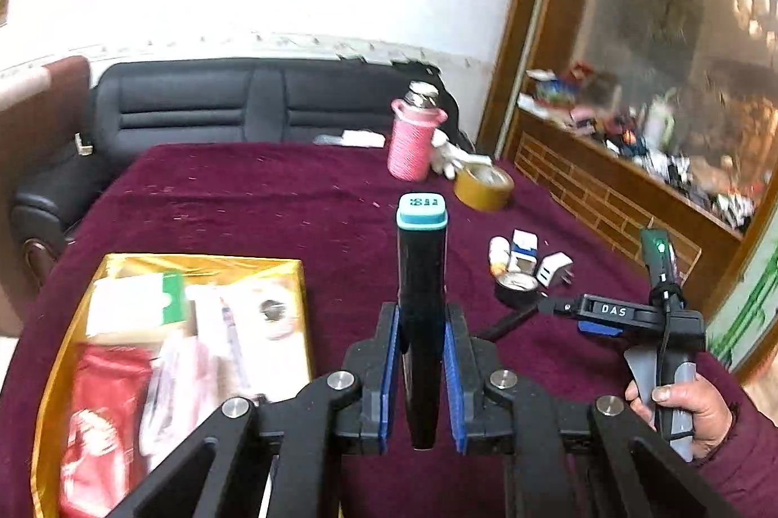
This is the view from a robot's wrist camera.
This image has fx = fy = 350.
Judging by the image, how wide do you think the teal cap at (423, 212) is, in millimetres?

14

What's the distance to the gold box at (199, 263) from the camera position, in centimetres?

30.3

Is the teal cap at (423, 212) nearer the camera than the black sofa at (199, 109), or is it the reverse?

teal cap

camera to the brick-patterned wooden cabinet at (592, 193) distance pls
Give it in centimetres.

118.2

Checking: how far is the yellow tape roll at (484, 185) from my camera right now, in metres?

0.620

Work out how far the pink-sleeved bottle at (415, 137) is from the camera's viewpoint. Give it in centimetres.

63.5

